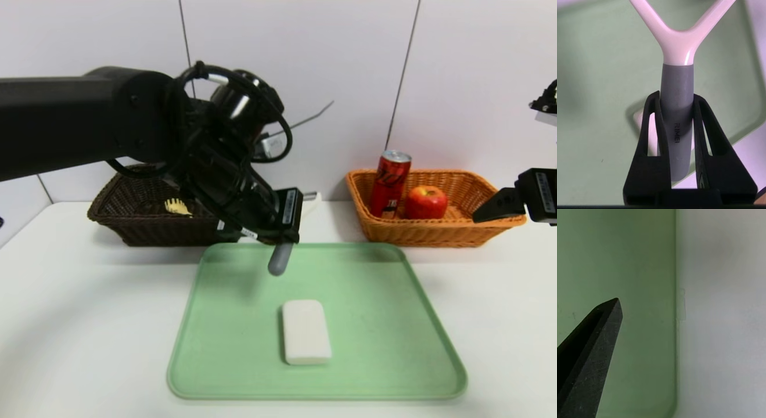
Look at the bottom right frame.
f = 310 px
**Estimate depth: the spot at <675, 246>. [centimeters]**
30.4

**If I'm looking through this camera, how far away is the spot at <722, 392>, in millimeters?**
301

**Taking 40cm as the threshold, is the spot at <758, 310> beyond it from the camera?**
nope

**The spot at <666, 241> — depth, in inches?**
12.0

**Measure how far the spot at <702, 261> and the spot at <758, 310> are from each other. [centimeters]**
7.2

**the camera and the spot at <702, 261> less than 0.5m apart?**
yep

